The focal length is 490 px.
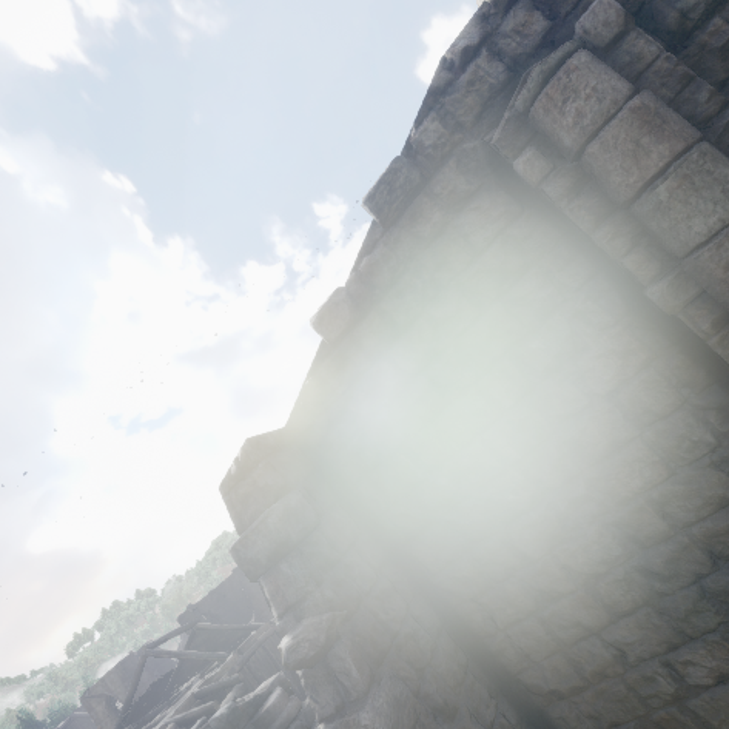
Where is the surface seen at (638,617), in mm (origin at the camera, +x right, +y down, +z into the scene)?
(2824, 2625, 5097)

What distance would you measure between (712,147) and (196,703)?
25535mm

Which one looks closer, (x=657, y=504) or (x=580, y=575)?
(x=657, y=504)

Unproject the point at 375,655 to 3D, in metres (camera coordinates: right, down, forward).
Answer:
(0.10, 2.88, 4.67)

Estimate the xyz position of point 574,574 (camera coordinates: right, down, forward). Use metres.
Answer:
(2.24, 2.27, 5.29)

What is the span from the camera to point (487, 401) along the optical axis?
214 inches

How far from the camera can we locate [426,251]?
552cm

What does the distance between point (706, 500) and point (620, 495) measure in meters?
0.70

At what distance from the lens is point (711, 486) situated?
187 inches

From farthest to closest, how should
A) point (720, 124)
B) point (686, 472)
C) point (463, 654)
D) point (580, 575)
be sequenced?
1. point (463, 654)
2. point (580, 575)
3. point (686, 472)
4. point (720, 124)

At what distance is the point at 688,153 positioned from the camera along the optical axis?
4094mm

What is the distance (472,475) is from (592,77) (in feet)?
12.6

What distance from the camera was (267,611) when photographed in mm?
37708

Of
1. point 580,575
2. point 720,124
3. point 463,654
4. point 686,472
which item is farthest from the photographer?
point 463,654

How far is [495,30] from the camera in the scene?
16.6 feet

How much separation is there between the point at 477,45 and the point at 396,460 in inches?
173

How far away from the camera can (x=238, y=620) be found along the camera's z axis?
42.1 m

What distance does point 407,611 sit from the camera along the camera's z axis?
217 inches

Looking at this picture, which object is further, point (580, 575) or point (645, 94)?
point (580, 575)

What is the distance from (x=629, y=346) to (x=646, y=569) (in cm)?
227

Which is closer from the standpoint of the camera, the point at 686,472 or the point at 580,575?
the point at 686,472

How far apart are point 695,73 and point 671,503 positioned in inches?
150

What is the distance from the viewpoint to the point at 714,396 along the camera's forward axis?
4672 millimetres
